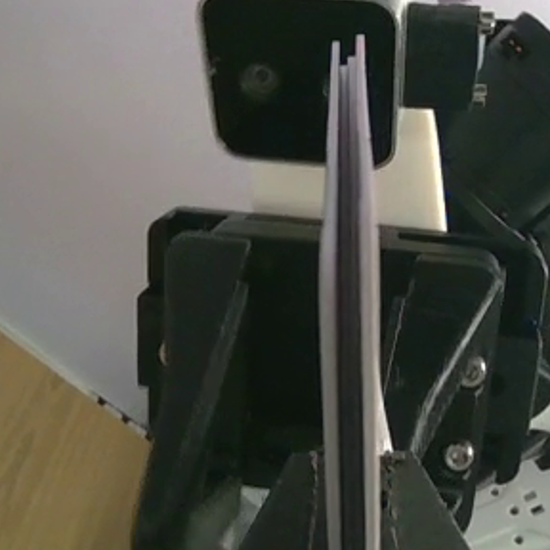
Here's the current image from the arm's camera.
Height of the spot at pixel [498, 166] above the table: 43.9 cm
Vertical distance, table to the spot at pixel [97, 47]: 23.8 cm
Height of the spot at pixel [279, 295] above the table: 38.7 cm
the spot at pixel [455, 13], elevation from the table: 45.8 cm
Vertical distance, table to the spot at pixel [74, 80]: 20.2 cm
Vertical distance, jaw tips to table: 40.8 cm
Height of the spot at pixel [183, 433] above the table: 38.0 cm
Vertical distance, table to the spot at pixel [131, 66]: 24.6 cm
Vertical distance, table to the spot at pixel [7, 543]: 0.0 cm
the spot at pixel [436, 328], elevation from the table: 41.5 cm
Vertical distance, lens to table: 45.3 cm
